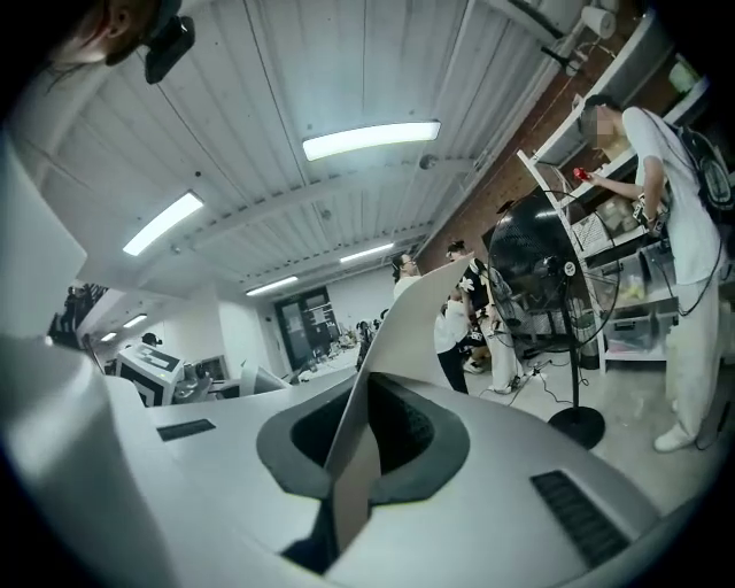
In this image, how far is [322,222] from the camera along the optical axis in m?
2.77

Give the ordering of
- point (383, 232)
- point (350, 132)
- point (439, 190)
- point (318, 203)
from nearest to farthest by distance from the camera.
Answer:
1. point (350, 132)
2. point (318, 203)
3. point (439, 190)
4. point (383, 232)

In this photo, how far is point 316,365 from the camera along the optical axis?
2.06 metres

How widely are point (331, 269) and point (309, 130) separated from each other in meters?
3.27

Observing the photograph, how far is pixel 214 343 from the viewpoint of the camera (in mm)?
2596

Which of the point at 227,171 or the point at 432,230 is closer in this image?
the point at 227,171

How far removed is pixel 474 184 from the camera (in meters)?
2.26

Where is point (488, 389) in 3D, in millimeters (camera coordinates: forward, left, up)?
(1468, -1269, -1079)

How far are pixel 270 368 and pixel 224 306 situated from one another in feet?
6.45

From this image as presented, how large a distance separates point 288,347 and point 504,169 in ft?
19.06

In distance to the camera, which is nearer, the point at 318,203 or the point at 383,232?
the point at 318,203

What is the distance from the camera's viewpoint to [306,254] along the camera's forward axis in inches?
144.06

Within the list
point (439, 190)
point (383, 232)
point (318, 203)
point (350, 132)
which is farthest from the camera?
point (383, 232)

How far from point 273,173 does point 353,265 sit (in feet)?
9.95

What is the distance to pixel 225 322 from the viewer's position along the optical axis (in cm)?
286.9

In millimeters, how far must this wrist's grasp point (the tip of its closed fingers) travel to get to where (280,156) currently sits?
2078

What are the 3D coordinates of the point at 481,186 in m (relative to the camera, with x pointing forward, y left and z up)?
(2.222, -1.779, 1.593)

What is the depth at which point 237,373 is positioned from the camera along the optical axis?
8.855 feet

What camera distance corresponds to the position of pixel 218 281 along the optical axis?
117.09 inches

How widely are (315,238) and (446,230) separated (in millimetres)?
2792

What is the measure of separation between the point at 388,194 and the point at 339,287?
9.255 feet

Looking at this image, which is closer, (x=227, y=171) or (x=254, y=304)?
(x=227, y=171)

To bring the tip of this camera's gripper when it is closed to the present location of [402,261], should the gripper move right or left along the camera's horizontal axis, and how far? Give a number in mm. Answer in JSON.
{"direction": "right", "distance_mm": 323}

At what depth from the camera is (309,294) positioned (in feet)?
15.36

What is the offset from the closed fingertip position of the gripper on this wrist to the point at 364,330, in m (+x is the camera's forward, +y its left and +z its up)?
(3.307, 0.070, -0.792)

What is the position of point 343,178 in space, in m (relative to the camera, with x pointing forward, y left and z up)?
(1.956, 0.307, 1.368)

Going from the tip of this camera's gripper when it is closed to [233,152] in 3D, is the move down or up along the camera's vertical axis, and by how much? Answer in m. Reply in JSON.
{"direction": "up", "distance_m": 1.302}
